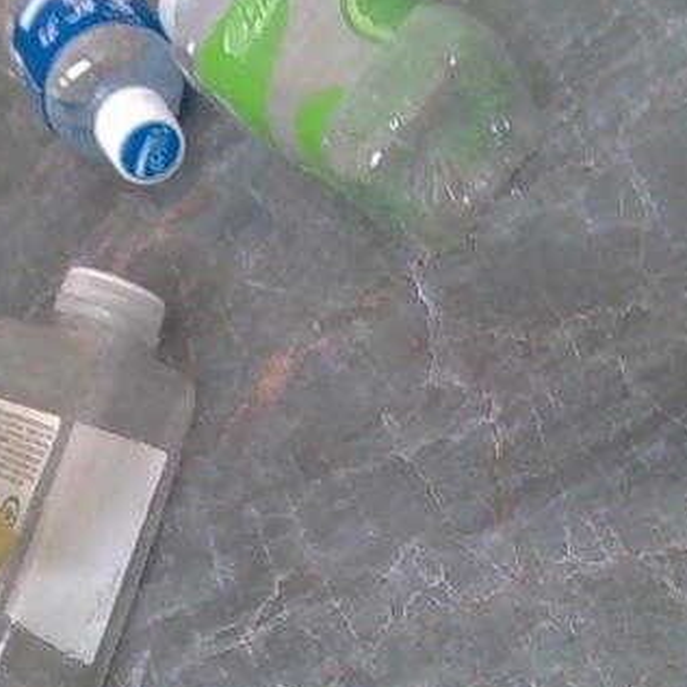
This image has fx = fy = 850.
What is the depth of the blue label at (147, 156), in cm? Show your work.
Physical span ≈ 2.5 cm
Opposite edges: (129, 175), (175, 129)
Span in pixels = √((175 − 129)² + (175 − 129)²) = 65 px
Depth = focal length × physical span / span in pixels = 850 × 2.5 / 65 = 32.7 cm
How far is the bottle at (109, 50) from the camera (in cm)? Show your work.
Physical span ≈ 5.7 cm
Opposite edges: (30, 90), (158, 26)
Span in pixels = √((158 − 30)² + (90 − 26)²) = 143 px
Depth = focal length × physical span / span in pixels = 850 × 5.7 / 143 = 33.9 cm
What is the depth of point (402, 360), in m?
0.272
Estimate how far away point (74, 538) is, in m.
0.298
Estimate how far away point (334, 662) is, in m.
0.260
